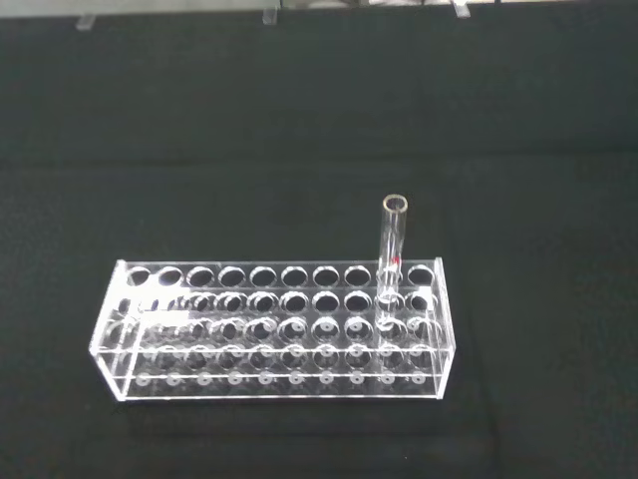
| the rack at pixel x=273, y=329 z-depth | 47 centimeters |
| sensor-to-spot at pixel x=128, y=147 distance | 68 centimeters |
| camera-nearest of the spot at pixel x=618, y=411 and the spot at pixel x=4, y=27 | The spot at pixel x=618, y=411 |
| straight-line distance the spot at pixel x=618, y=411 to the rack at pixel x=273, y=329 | 27 centimeters |
